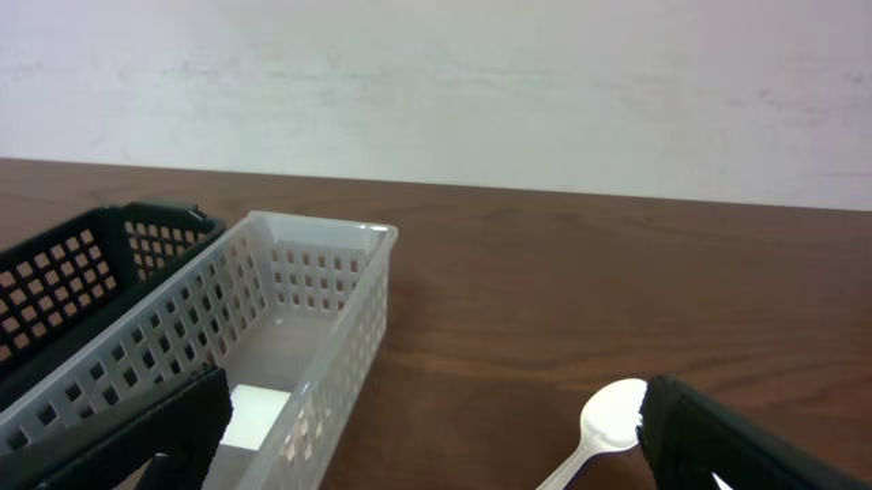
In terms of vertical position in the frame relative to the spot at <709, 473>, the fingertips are further up.
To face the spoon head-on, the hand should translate 11.5cm to the right and 14.9cm down.
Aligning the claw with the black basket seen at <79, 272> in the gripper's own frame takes 27.7cm to the left and 9.2cm down.
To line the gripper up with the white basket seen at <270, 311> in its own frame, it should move 14.1cm to the left and 14.0cm down.
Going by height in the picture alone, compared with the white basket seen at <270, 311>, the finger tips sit lower.
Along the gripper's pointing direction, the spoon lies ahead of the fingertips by 14.4cm.
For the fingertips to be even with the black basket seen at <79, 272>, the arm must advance 22.8cm.
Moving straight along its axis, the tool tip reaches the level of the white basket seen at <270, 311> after 24.9cm.
